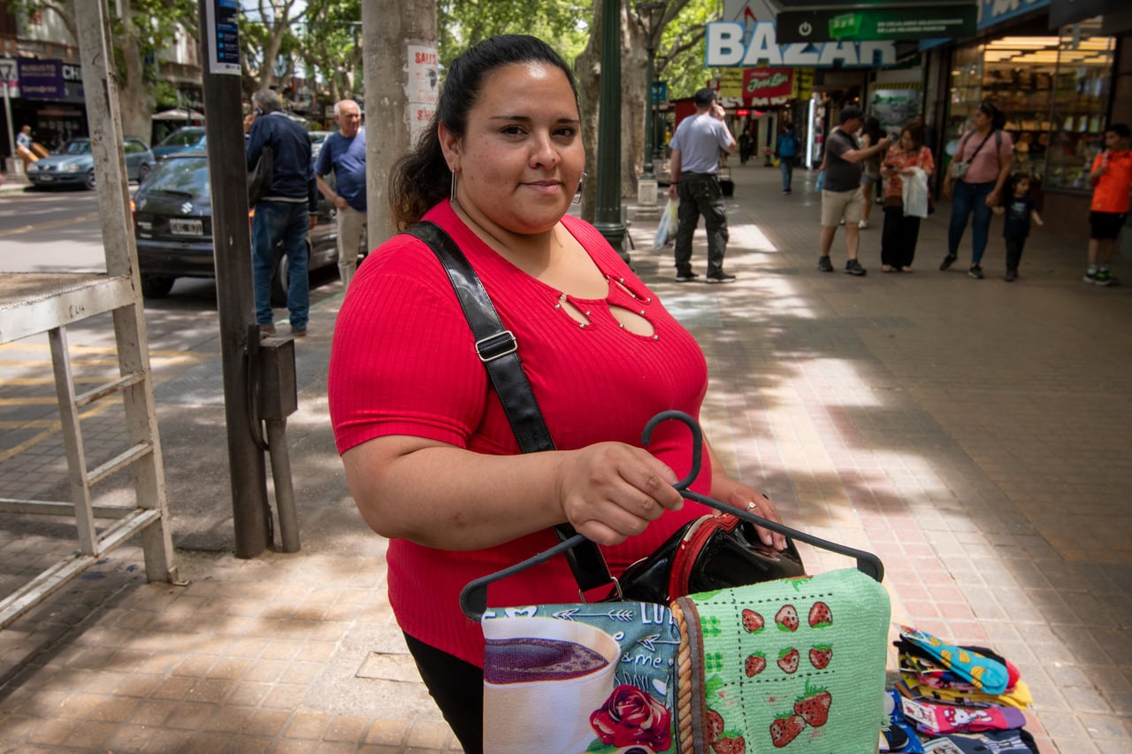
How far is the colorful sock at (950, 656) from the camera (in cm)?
293.5
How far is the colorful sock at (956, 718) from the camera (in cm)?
273.8
